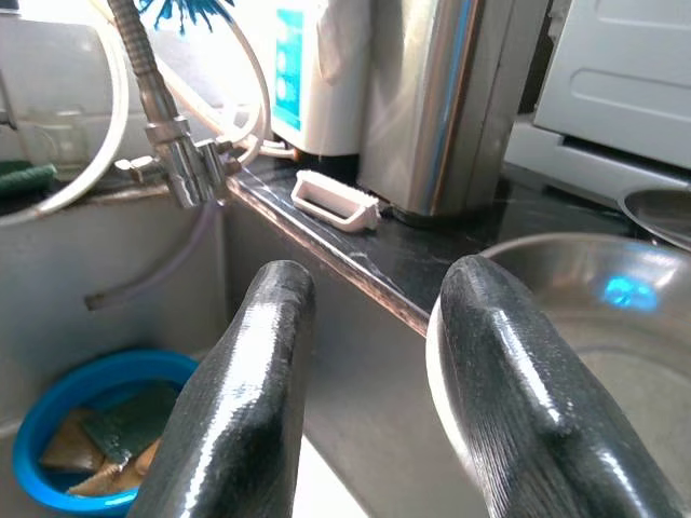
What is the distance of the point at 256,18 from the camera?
410mm

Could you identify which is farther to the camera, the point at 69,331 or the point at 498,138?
the point at 69,331

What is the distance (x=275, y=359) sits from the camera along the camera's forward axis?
63 mm

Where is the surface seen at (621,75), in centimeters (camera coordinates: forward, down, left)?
(46.5, -20.2, -30.0)

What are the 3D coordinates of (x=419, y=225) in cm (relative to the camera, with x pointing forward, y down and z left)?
(35.2, -2.8, -5.8)

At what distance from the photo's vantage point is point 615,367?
0.196 meters

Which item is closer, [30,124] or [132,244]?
[30,124]

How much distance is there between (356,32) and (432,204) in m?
0.149

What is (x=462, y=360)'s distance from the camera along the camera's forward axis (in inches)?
3.32

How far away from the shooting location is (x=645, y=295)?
0.684 ft

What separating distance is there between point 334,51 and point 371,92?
0.044 m

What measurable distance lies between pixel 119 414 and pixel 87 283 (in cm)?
12.9

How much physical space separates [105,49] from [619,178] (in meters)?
0.536

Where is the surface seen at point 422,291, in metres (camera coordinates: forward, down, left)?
(0.274, 0.021, -0.047)

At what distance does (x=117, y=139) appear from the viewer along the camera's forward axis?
370 mm

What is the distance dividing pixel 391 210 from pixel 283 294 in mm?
292

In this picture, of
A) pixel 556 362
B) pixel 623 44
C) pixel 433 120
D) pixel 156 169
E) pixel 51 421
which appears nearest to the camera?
pixel 556 362

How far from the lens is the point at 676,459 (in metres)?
0.158

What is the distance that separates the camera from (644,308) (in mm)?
208

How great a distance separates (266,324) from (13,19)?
40.3 centimetres

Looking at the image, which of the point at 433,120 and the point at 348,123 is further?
the point at 348,123

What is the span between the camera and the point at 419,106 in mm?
319

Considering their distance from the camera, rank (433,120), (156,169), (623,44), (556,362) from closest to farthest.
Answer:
(556,362)
(156,169)
(433,120)
(623,44)
